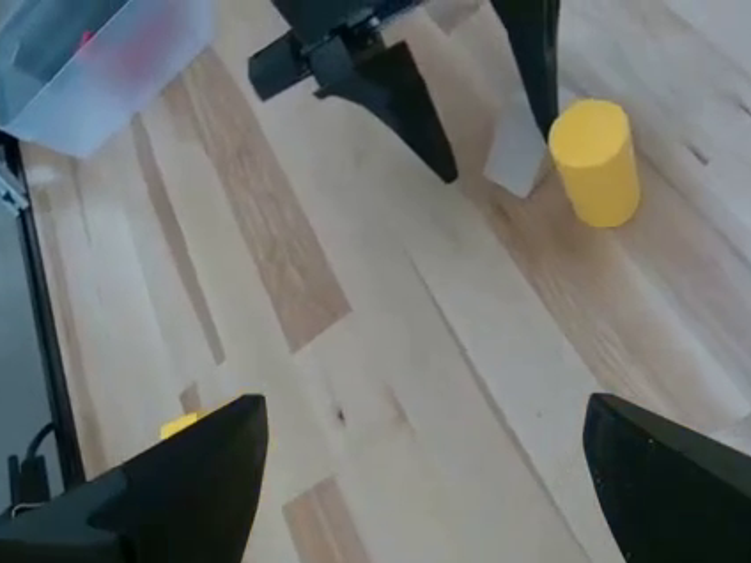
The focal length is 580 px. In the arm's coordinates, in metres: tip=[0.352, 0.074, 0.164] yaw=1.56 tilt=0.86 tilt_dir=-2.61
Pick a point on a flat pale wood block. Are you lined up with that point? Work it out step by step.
Flat pale wood block: at (512, 158)
Going straight down, the gripper lands at: (603, 481)
Offset right in the image ≈ -0.021 m
Offset up in the image ≈ 0.161 m
Image right, in the arm's axes = (cos(yaw), sin(yaw)) = (cos(1.56), sin(1.56)) = (0.011, 1.000)
Image up, in the arm's axes = (-sin(yaw), cos(yaw)) = (-1.000, 0.011)
Move = offset right × image right + offset up × image up = -0.021 × (0.011, 1.000) + 0.161 × (-1.000, 0.011) = (-0.161, -0.019) m
New position = tip + move = (0.352, 0.074) + (-0.161, -0.019) = (0.191, 0.055) m
Distance to move = √((-0.161)² + (-0.019)²) = 0.162 m
Lined up (within 0.02 m)? 0.162 ≥ 0.02, so no
